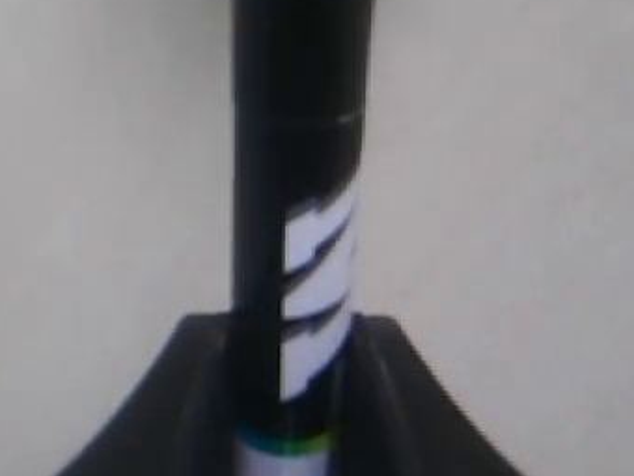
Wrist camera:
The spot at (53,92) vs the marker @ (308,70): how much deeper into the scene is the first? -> 14.9 centimetres
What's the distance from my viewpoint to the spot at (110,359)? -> 25.1 centimetres
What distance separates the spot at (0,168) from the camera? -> 25.2 centimetres
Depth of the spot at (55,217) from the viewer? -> 24.6 centimetres
